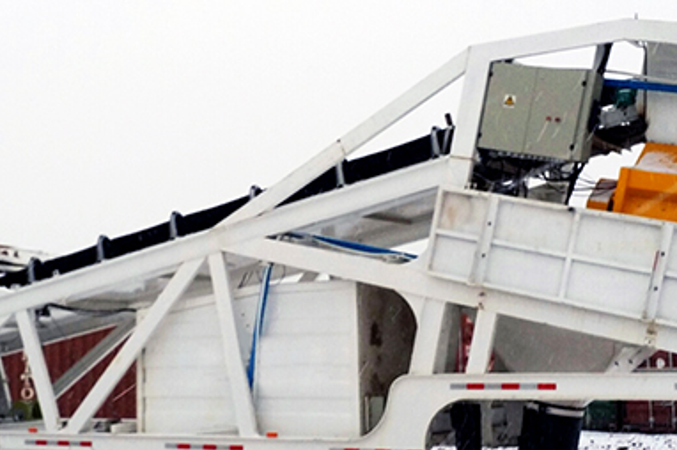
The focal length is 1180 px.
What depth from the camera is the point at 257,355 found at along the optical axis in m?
8.57

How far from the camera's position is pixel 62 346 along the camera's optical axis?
22.0 metres

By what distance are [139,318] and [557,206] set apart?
3.68 metres

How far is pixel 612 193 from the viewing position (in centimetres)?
809

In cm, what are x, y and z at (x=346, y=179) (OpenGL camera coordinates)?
(6, 33, -871)

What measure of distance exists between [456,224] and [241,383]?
1.97 metres

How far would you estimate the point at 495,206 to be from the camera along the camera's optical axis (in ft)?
25.0

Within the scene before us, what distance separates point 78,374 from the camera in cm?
1120

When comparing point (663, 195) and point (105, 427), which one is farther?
point (105, 427)

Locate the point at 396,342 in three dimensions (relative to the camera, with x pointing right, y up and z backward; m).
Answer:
(0.43, -0.88, -8.83)

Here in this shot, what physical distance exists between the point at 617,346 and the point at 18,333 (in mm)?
5204

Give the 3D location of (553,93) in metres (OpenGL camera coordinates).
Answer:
(1.39, 0.85, -7.80)

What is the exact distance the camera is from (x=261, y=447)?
27.2 feet

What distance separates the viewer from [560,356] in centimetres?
817

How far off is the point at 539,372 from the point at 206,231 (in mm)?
2567

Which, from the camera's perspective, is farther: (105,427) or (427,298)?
(105,427)

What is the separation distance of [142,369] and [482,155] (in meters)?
3.15

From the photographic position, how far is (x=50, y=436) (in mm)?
9134

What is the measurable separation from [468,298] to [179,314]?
95.0 inches

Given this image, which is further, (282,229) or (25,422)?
(25,422)

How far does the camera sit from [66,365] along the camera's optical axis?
72.2 feet
